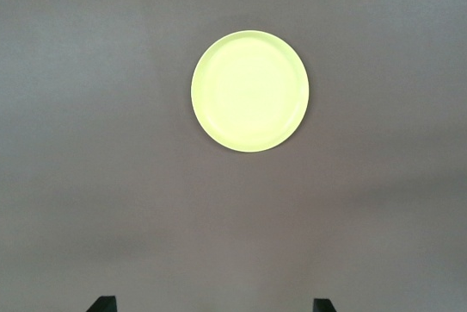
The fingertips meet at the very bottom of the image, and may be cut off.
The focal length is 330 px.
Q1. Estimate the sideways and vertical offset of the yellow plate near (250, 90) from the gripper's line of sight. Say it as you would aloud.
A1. right thirty-one millimetres and up one hundred sixty-seven millimetres

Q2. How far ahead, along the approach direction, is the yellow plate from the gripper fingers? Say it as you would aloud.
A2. three hundred ninety-two millimetres

